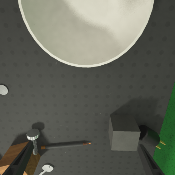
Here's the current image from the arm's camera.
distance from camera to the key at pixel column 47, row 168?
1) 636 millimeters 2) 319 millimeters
2) 319 millimeters
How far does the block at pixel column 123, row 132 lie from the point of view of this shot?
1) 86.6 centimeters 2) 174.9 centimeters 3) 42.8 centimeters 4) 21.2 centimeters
4) 21.2 centimeters
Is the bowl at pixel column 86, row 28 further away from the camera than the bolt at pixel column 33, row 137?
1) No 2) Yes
1) No
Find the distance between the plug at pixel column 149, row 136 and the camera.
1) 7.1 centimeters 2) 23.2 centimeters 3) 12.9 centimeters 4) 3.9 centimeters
2) 23.2 centimeters
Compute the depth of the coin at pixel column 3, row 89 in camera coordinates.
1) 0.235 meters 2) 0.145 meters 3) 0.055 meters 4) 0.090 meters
1) 0.235 meters
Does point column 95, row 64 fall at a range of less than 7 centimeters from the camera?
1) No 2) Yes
1) No
